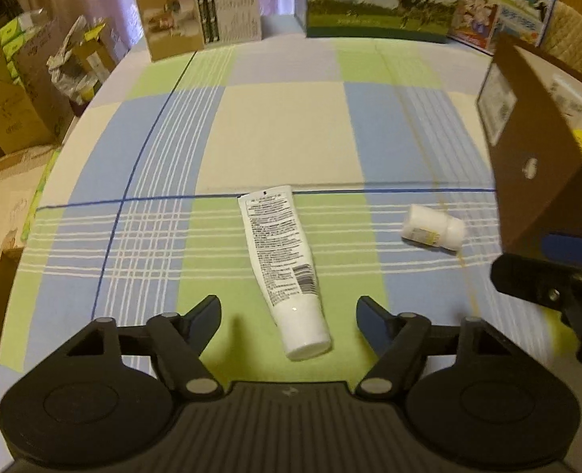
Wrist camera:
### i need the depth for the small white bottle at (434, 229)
20.3 centimetres.

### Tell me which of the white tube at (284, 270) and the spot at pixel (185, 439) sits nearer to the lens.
The spot at pixel (185, 439).

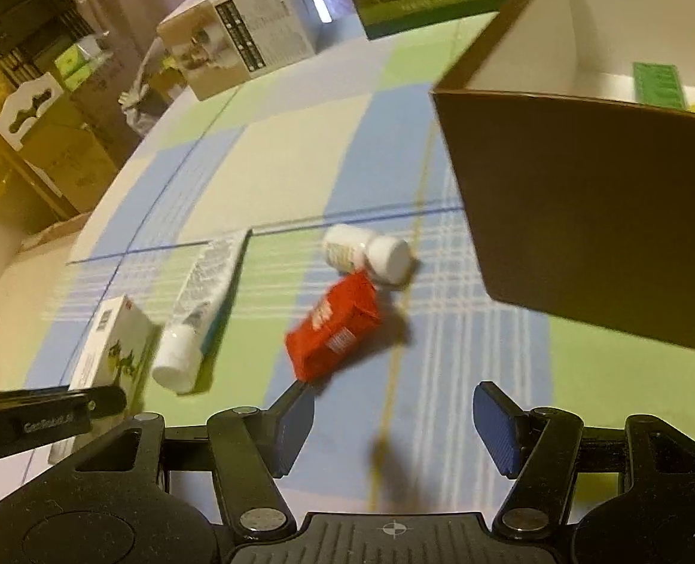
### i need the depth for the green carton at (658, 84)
19.1 centimetres.

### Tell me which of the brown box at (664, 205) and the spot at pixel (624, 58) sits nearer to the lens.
The brown box at (664, 205).

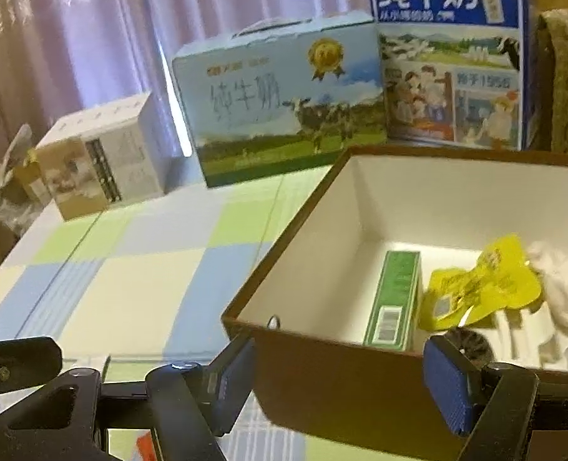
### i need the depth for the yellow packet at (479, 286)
38.1 centimetres.

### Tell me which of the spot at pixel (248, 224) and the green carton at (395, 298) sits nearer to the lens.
The green carton at (395, 298).

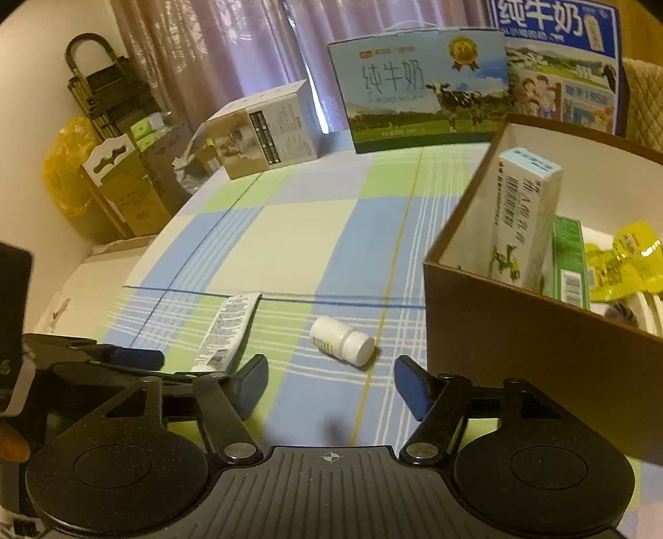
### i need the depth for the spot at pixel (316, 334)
24.7 centimetres.

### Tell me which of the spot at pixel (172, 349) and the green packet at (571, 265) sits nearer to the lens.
The green packet at (571, 265).

